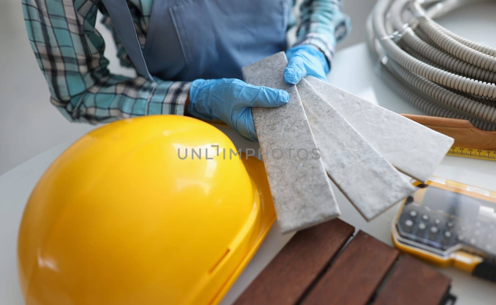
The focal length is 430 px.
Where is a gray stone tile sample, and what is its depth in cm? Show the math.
Location: (282, 153)
Edge pixels: (263, 59), (311, 225)
Size in the image = sqrt((311 - 263)**2 + (225 - 59)**2) = 173 px
True size ~ 18.9 cm
Distance = focal length * true size / size in the image = 430 * 18.9 / 173 = 47.0 cm
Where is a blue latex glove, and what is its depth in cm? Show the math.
Location: (232, 102)
Edge pixels: (190, 99), (287, 102)
Size in the image = sqrt((287 - 190)**2 + (102 - 99)**2) = 97 px
True size ~ 12.7 cm
Distance = focal length * true size / size in the image = 430 * 12.7 / 97 = 56.3 cm
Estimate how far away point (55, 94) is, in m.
0.600
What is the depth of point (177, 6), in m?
0.577
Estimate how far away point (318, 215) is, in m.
0.416
